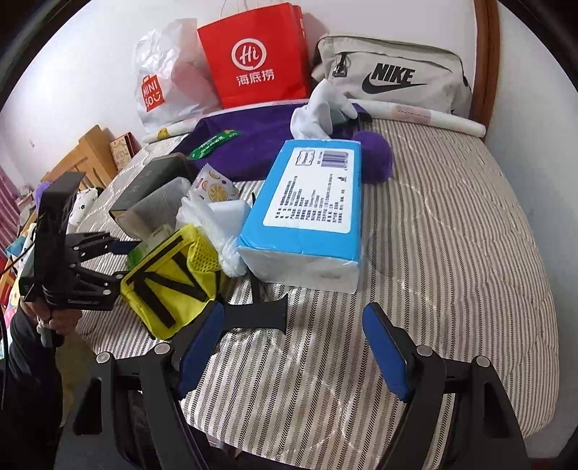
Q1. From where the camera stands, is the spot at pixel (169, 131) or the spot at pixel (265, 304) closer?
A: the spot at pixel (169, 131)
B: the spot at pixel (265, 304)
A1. B: the spot at pixel (265, 304)

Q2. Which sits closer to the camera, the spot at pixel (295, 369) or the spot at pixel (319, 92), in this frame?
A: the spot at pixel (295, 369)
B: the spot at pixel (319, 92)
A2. A: the spot at pixel (295, 369)

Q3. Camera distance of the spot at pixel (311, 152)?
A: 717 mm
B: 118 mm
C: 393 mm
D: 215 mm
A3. D: 215 mm

